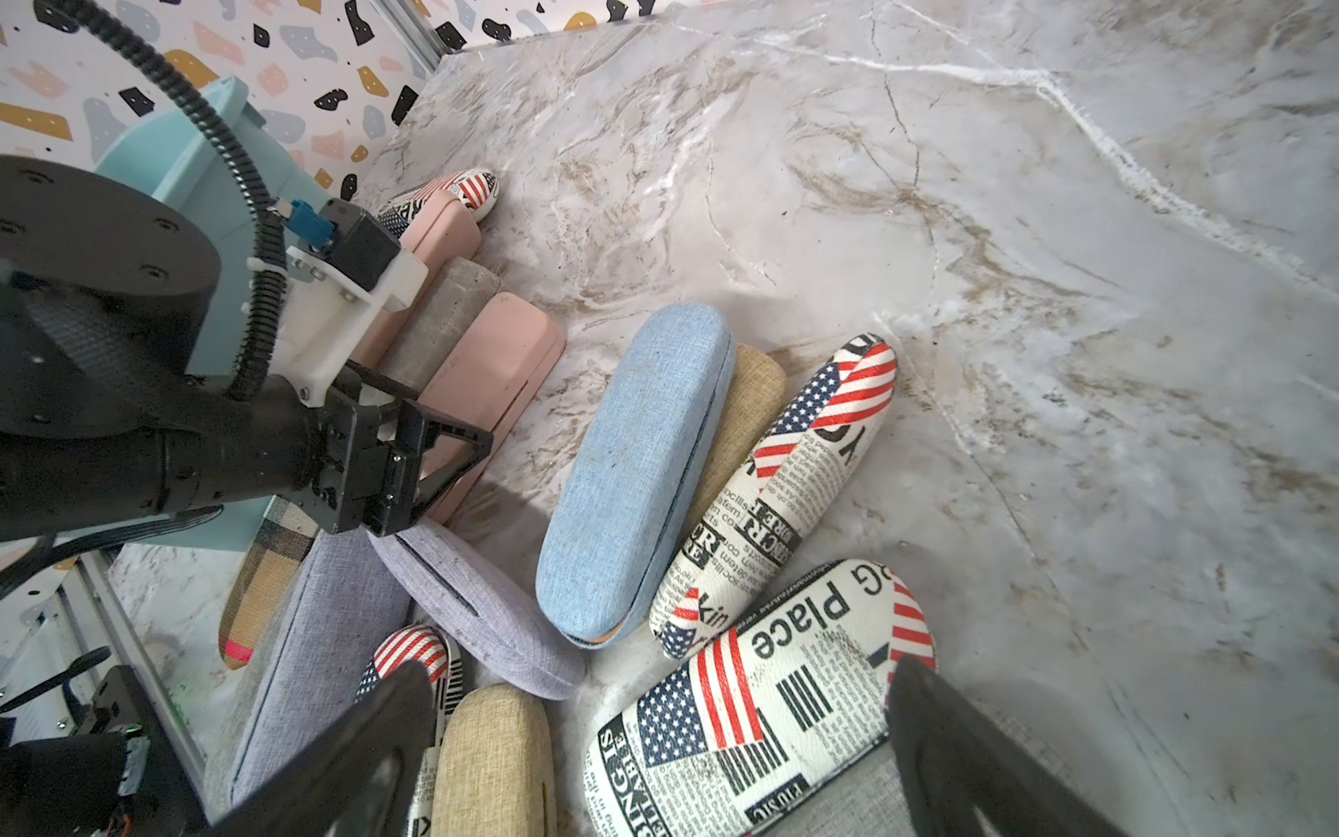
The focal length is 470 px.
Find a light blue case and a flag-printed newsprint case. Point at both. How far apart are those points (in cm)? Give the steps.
Light blue case: at (607, 553), depth ≈ 19.8 cm
Flag-printed newsprint case: at (764, 713), depth ≈ 18.5 cm
Offset in the image plane ≈ 8.4 cm
Depth offset = 19.8 - 18.5 = 1.3 cm
Total distance = √(offset in the image plane² + depth offset²) = √(8.4² + 1.3²) = 8.5 cm
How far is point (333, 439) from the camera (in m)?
0.227
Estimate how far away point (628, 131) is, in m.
0.416
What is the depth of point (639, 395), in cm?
22.4
